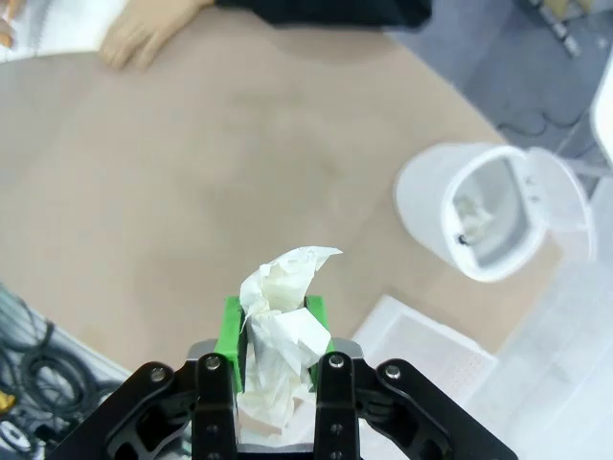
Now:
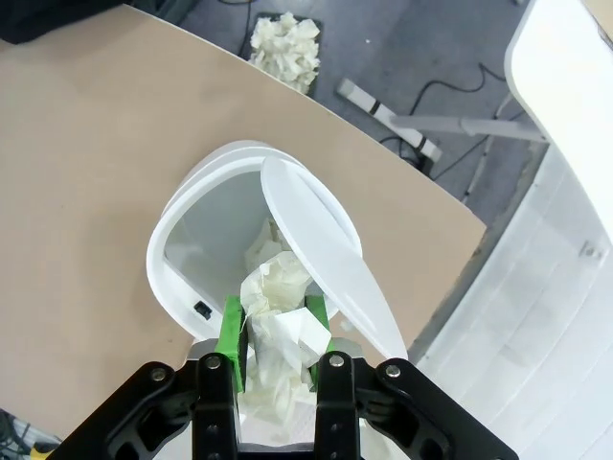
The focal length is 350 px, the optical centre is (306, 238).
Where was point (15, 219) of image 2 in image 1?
[250, 172]
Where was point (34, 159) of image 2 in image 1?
[285, 123]
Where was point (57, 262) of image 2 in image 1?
[285, 215]
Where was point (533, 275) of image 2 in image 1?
[579, 302]
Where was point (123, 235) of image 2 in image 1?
[354, 199]
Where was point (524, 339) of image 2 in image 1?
[571, 359]
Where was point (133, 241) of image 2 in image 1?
[361, 204]
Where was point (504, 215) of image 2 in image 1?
hidden
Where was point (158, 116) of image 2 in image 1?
[396, 114]
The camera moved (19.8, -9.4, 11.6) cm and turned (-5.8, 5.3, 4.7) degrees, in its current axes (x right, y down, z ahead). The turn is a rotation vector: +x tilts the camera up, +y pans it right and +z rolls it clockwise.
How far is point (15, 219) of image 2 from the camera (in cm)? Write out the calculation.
In image 1: (250, 172)
Lens distortion: too large to triangulate
Estimated depth ≈ 28.0 cm
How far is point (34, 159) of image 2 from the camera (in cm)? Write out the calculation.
In image 1: (285, 123)
Lens distortion: too large to triangulate
Estimated depth ≈ 26.7 cm
